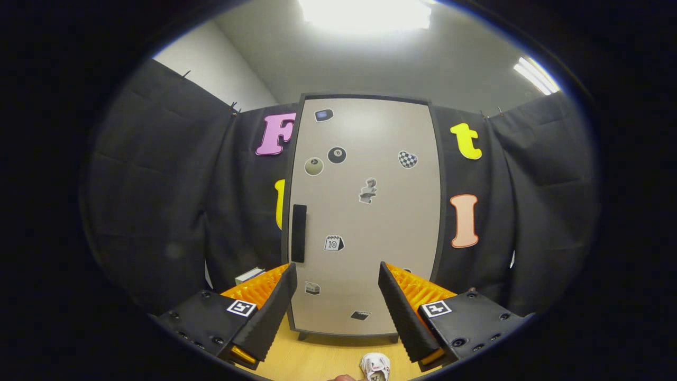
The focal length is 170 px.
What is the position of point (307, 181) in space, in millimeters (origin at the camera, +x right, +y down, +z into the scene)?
(-78, -39, 369)

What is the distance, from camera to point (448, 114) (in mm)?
858

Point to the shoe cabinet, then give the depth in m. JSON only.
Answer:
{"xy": [437, 211], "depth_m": 0.353}

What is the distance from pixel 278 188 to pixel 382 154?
767 millimetres

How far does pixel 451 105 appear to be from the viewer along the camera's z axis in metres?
1.577

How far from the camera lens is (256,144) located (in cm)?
103.5

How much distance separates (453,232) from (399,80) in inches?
73.10

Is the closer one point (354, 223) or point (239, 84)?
point (354, 223)

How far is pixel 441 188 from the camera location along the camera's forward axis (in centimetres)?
35.6

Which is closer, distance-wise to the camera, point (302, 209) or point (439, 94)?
point (302, 209)

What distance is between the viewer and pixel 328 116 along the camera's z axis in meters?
0.384

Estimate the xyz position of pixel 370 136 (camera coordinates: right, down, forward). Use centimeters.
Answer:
(6.3, -16.0, 37.5)

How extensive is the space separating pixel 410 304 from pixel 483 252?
0.954 m

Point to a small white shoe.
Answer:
[375,365]

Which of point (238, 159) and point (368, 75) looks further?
point (368, 75)

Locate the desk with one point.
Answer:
[317, 360]

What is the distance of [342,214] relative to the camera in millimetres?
361

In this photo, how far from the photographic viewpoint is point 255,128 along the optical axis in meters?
1.031

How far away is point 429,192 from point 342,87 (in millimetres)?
2031

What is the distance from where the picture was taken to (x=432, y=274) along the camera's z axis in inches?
13.22
